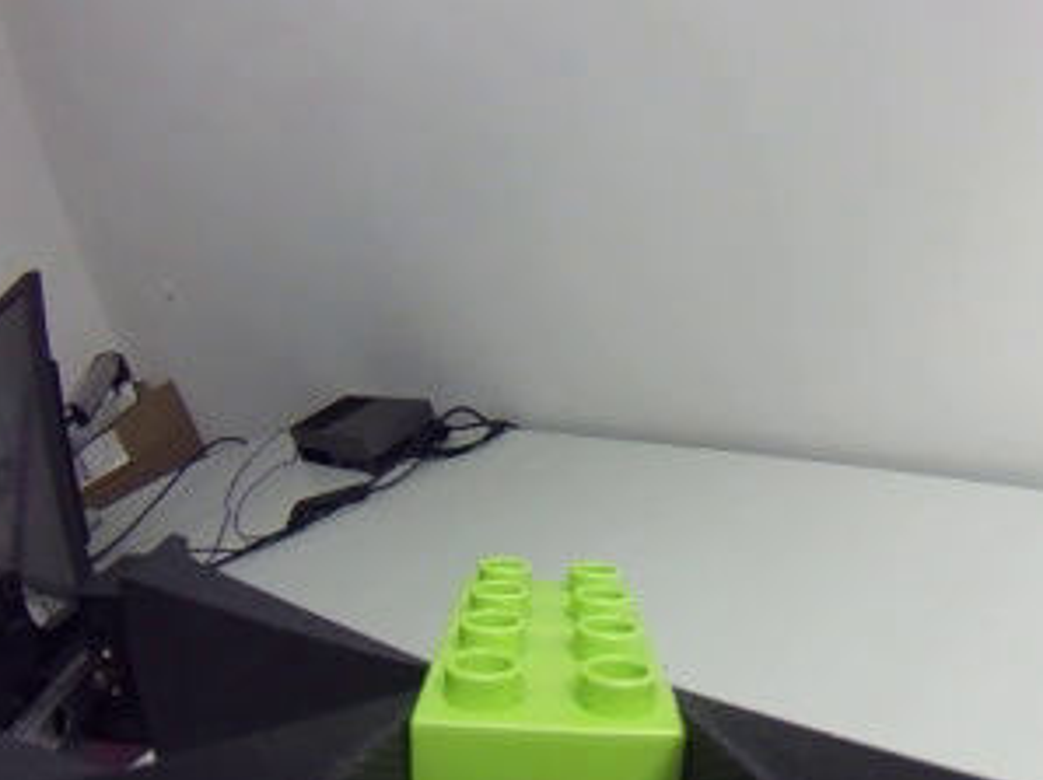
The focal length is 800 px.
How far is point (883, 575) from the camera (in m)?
0.526
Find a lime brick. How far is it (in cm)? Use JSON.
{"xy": [554, 732], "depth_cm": 8.4}
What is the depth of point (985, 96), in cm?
44.2
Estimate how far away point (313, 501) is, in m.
0.968
